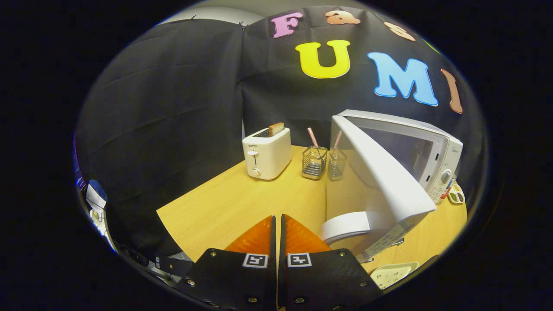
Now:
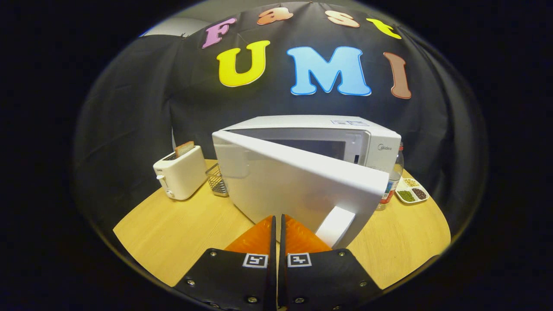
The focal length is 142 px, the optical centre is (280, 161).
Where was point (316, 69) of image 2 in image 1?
[395, 75]
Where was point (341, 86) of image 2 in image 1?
[416, 94]
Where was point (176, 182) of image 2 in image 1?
[269, 160]
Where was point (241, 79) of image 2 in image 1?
[326, 72]
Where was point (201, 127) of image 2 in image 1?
[279, 113]
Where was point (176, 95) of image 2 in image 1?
[251, 78]
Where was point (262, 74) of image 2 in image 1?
[348, 71]
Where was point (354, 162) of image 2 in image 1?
[434, 159]
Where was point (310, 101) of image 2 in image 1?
[391, 103]
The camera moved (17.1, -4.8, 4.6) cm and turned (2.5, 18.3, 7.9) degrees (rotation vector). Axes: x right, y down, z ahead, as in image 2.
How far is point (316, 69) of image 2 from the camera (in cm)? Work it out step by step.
Match in image 1: (395, 75)
Lens distortion: too large to triangulate
Estimated depth ≈ 47.5 cm
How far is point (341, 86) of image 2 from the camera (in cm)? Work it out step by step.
Match in image 1: (416, 94)
Lens distortion: too large to triangulate
Estimated depth ≈ 48.2 cm
